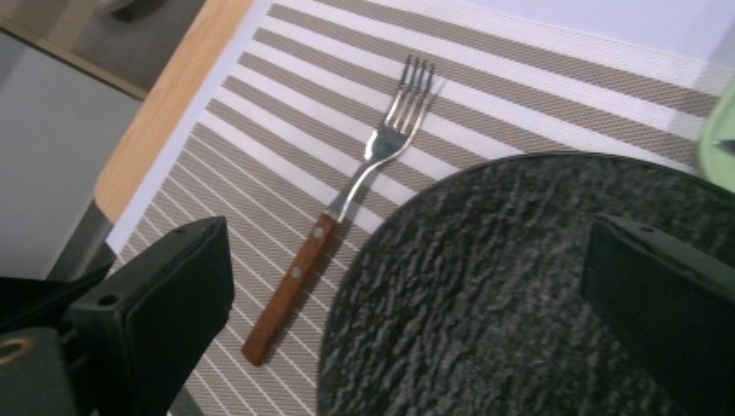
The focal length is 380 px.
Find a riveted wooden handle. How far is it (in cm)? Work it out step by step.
Pixel: (279, 309)
Opposite edges: (250, 360), (334, 218)
Apparent size = √((334 − 250)² + (360 − 218)²) = 165 px
True size ≈ 9.7 cm
Depth = focal length × true size ÷ apparent size = 380 × 9.7 ÷ 165 = 22.3 cm
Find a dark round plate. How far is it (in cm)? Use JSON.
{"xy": [465, 333], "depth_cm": 17.4}
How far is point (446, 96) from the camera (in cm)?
22.0
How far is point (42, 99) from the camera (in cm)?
103.7
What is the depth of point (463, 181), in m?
0.181
